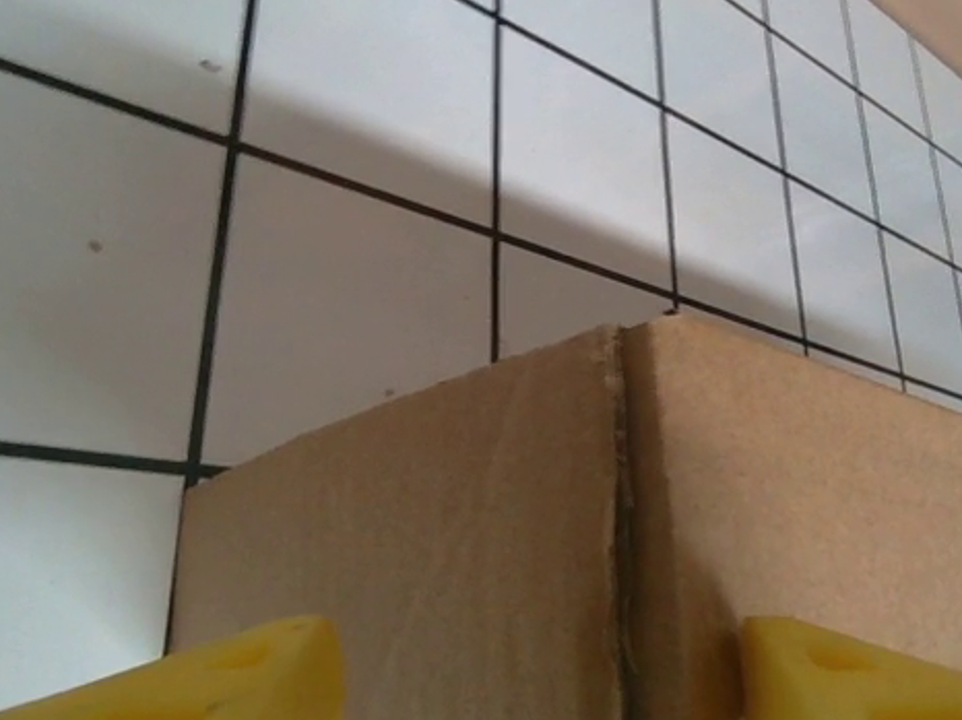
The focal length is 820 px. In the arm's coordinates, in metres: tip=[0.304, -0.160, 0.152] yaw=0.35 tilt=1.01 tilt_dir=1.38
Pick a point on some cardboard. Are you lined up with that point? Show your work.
Cardboard: pixel (539, 541)
Going straight down, the gripper lands at: (153, 654)
Gap right in the image ≈ 0.006 m
Gap up in the image ≈ 0.014 m
Image right, in the arm's axes = (cos(yaw), sin(yaw)) = (cos(0.35), sin(0.35)) = (0.939, 0.343)
Image up, in the arm's axes = (-sin(yaw), cos(yaw)) = (-0.343, 0.939)
Move = gap right · image right + gap up · image up = 0.006 · (0.939, 0.343) + 0.014 · (-0.343, 0.939) = (0.001, 0.015) m
Target = tip + move = (0.304, -0.160) + (0.001, 0.015) = (0.305, -0.145) m
Length of the move = √(0.001² + 0.015²) = 0.015 m
Lined up (within 0.02 m)? 0.015 < 0.02, so yes
